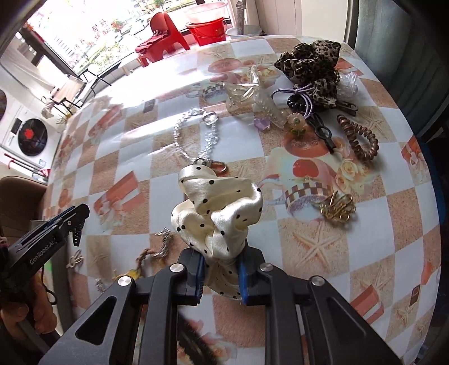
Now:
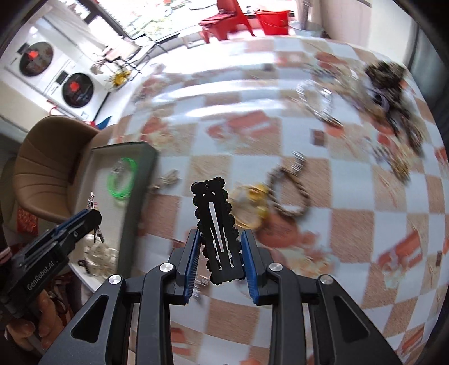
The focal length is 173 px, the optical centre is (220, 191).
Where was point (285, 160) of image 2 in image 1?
[153, 239]
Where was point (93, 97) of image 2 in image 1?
[47, 142]
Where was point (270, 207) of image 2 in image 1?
hidden
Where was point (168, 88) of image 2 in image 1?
[73, 152]
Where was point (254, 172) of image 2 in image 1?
[128, 254]
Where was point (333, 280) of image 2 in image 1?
on the gripper
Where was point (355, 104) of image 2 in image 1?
[256, 123]
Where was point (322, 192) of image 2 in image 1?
hidden
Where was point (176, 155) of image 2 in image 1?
hidden
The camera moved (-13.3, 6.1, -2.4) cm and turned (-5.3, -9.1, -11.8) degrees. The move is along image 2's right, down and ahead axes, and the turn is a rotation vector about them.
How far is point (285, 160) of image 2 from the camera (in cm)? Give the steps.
Match in image 1: (153, 239)
Lens distortion: too large to triangulate
Depth ≈ 20.7 cm
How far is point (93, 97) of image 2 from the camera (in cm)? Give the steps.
Match in image 1: (47, 142)
Lens distortion: too large to triangulate
Depth ≈ 153.5 cm
